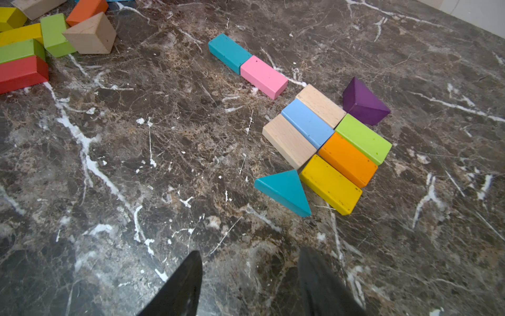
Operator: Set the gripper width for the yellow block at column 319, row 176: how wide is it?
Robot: 3.2 cm
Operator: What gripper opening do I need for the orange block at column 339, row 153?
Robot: 3.2 cm
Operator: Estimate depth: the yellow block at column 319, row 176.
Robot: 18.7 cm
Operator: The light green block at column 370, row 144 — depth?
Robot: 20.2 cm
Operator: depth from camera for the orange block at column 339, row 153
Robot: 19.7 cm
